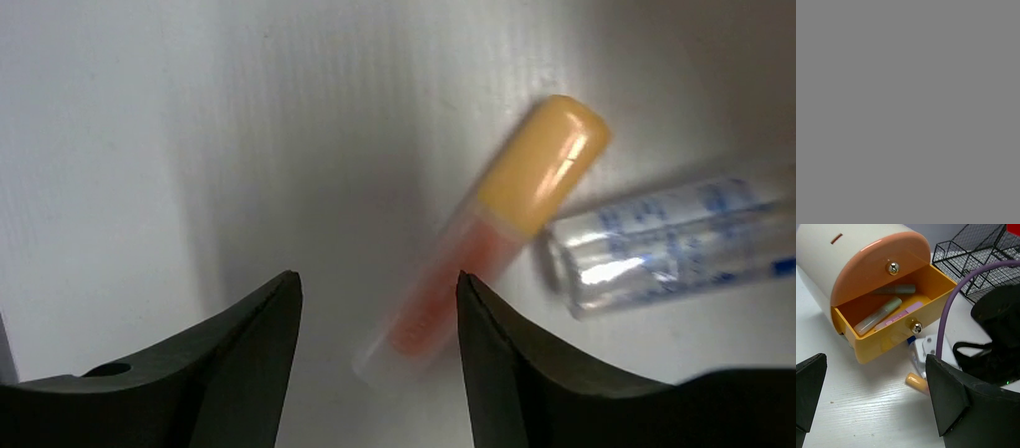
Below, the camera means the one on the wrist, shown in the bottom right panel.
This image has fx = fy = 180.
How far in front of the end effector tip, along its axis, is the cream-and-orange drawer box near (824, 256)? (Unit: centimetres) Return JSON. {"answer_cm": 19.6}
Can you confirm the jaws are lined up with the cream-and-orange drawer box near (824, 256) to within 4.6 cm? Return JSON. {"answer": false}
